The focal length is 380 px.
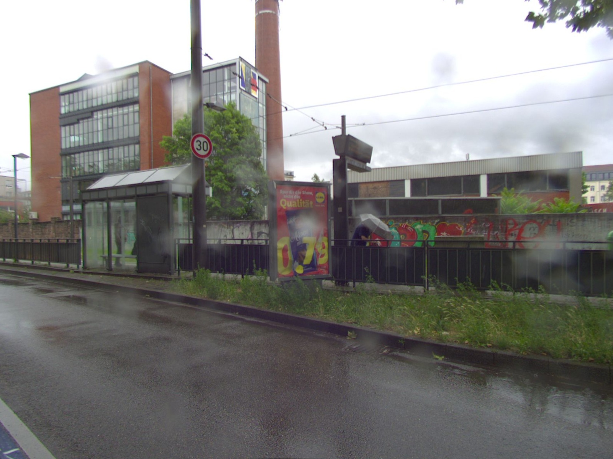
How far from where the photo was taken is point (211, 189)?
464 inches

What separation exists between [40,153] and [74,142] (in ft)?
19.6

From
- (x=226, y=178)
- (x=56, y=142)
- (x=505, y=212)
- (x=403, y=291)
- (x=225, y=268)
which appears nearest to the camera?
(x=403, y=291)

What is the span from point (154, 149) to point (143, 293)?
32.5 m

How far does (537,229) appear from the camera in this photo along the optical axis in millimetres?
15966

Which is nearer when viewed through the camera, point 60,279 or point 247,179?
point 60,279

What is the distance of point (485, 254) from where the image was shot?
691cm

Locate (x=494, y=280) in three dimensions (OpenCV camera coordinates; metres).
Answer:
(3.23, 0.86, 6.82)

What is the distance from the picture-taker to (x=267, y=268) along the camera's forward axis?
8.82 m

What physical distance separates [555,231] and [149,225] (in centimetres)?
1525

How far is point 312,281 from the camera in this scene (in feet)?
24.3

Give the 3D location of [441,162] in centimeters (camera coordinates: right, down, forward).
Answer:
(776, -376, 2267)

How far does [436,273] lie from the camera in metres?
7.24

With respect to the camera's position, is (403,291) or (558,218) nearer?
(403,291)

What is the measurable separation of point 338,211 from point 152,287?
4981mm

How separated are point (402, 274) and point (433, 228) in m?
9.90

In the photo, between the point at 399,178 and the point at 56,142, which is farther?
the point at 56,142

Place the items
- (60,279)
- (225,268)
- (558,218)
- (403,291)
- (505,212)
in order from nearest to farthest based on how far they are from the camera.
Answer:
(403,291) → (225,268) → (60,279) → (558,218) → (505,212)

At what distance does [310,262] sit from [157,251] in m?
5.28

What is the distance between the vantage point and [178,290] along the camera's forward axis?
27.8 ft

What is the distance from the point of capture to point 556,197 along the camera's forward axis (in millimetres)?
20569

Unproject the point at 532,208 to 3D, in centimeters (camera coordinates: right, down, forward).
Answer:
(967, -87, 1709)

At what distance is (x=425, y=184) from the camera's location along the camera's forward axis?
23003 mm
